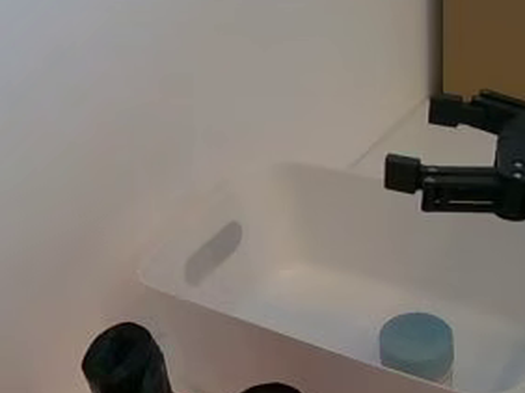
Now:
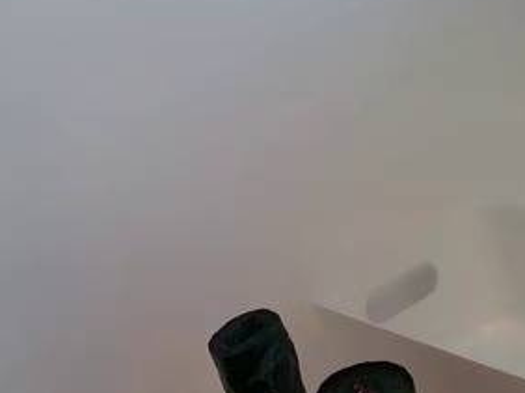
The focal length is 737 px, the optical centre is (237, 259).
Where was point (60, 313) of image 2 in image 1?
out of view
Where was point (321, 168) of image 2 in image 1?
[132, 138]
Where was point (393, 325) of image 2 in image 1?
[208, 284]
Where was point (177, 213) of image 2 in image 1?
out of view
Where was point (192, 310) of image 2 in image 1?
[18, 300]
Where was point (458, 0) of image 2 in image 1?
out of view
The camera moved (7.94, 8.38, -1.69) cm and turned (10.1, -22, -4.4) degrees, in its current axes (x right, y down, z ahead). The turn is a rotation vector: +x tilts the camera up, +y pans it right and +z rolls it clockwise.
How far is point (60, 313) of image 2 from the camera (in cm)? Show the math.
Same point in image 1: out of view, so can't triangulate
Depth ≈ 51.1 cm
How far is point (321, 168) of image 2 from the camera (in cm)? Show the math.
Same point in image 1: (132, 138)
Lens distortion: small
With the camera's turn undone = (132, 138) rotated by (-10.1, 22, 4.4) degrees = (424, 273)
Disparity in y = 273 - 168 = 105 px
Pixels from centre = 273 - 259 = 14 px
Depth = (focal length * move down - pixels from centre * move ahead) / disparity = (737 * 8.38 - 14 * (-1.69)) / 105 = (6176.06 - (-23.66)) / 105 = 6199.72 / 105 = 59.0 cm
